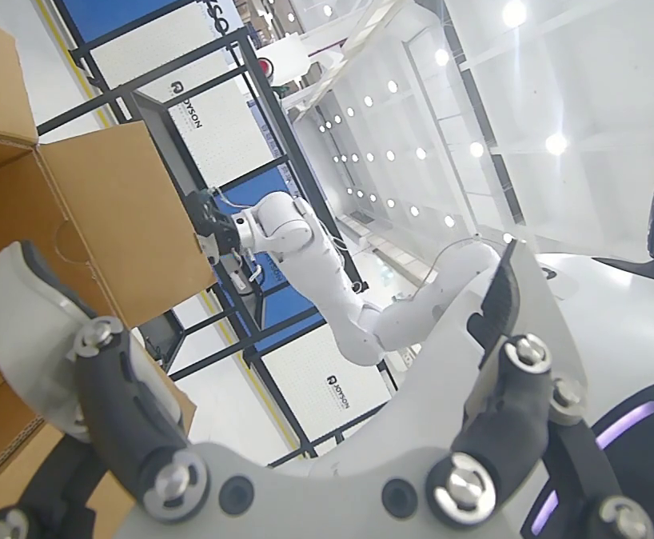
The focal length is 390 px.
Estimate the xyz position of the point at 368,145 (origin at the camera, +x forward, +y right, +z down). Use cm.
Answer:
(641.4, 72.4, -211.5)

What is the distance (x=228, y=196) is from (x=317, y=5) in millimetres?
4618

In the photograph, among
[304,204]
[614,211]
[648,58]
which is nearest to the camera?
[304,204]

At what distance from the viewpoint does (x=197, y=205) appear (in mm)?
558

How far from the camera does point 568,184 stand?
4.30m

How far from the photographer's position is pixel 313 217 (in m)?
0.70

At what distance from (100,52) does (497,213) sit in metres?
4.83

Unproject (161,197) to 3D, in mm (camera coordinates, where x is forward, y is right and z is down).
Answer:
(463, -206, -88)

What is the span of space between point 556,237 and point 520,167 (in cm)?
98.4

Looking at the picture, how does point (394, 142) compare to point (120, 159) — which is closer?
point (120, 159)

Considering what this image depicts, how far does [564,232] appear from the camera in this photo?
4.69 meters

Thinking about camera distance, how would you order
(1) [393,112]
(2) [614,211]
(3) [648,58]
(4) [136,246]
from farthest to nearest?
(1) [393,112] > (2) [614,211] > (3) [648,58] > (4) [136,246]

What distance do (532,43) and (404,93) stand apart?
2.11 metres

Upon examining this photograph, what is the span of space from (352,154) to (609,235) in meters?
3.90

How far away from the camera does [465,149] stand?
524.9 cm

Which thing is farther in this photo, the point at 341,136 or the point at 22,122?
the point at 341,136

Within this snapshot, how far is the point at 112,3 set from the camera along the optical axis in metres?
2.52

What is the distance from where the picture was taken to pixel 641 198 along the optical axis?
3.67m

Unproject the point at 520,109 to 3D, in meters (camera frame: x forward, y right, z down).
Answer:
(4.338, 2.302, -1.876)

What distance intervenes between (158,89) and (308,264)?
105.08 inches

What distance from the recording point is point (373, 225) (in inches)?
258.99

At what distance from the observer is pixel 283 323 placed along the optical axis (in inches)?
48.86
